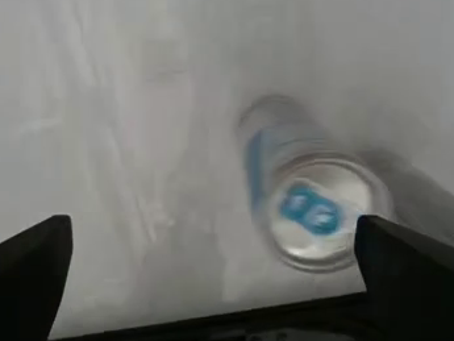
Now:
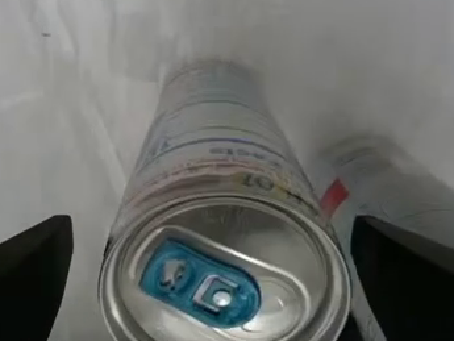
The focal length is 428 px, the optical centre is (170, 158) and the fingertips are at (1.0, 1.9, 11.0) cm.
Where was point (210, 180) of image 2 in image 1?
[316, 153]
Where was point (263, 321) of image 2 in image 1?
[342, 233]
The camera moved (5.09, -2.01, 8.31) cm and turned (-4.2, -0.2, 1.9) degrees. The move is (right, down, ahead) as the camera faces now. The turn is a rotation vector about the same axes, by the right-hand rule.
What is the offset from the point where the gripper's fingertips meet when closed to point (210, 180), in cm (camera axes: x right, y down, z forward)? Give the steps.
In image 1: (316, 153)
Lens distortion: small
Corrected for the turn = (316, 153) rotated by (4.2, 0.2, -1.9) degrees = (317, 117)
Shift in x = 317 − 210 = 107 px
Pixels from centre = 317 − 170 = 147 px
Depth = (focal length × move right − pixels from centre × move ahead) / shift = (428 × 5.09 − 147 × 8.31) / 107 = (2178.52 − 1221.57) / 107 = 956.95 / 107 = 8.9 cm
Right of the camera = (x − centre x) × depth / focal length = (210 − 170) × 8.9 / 428 = 0.8 cm
Down from the camera = (y − centre y) × depth / focal length = (180 − 158) × 8.9 / 428 = 0.5 cm
From the fingertips = (right, down, depth) − fingertips = (0.8, 0.5, 8.9) − (1.0, 1.9, 11.0) = (-0.2, -1.4, -2.1) cm
Between the fingers? no
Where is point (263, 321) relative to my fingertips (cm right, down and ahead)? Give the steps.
In image 1: (342, 233)
Lens distortion: small
Corrected for the turn = (342, 233) rotated by (4.2, 0.2, -1.9) degrees = (344, 195)
Shift in y = 195 − 321 = -126 px
Pixels from centre = 195 − 158 = 37 px
Depth = (focal length × move down − pixels from centre × move ahead) / shift = (428 × (-2.01) − 37 × 8.31) / (-126) = (-860.28 − 307.47) / (-126) = -1167.75 / (-126) = 9.3 cm
Right of the camera = (x − centre x) × depth / focal length = (263 − 170) × 9.3 / 428 = 2.0 cm
Down from the camera = (y − centre y) × depth / focal length = (321 − 158) × 9.3 / 428 = 3.5 cm
From the fingertips = (right, down, depth) − fingertips = (2.0, 3.5, 9.3) − (1.0, 1.9, 11.0) = (1.0, 1.6, -1.7) cm
Between the fingers? yes
